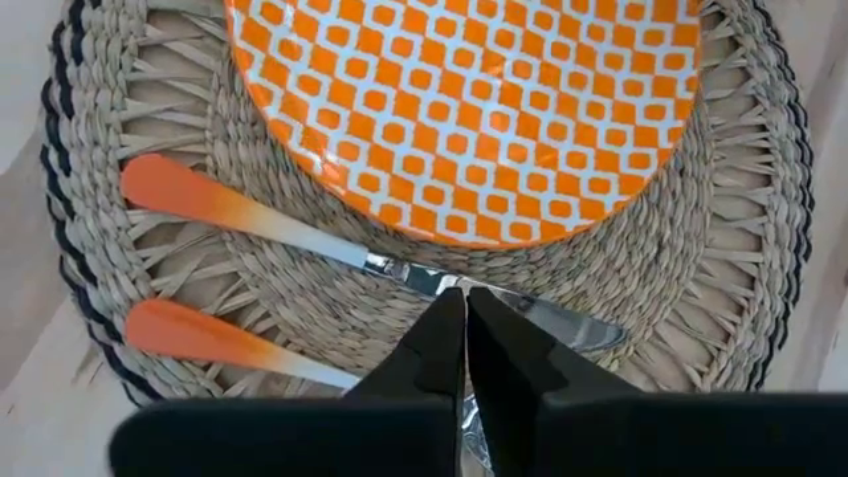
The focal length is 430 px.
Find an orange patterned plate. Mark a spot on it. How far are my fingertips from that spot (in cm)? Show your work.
Where the fingertips would meet: pixel (464, 312), depth ≈ 10.9 cm
Orange patterned plate: pixel (484, 114), depth ≈ 19.6 cm
Forward = object depth - fingertip depth = 19.6 - 10.9 = 8.7 cm
Right of the fingertips ≈ 1.7 cm
Down from the fingertips ≈ -7.5 cm
Total distance = √(forward² + right² + down²) = √(8.7² + 1.7² + (-7.5)²) = 11.6 cm
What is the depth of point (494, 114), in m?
0.197
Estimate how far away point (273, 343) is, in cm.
17.6
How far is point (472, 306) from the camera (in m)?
0.092
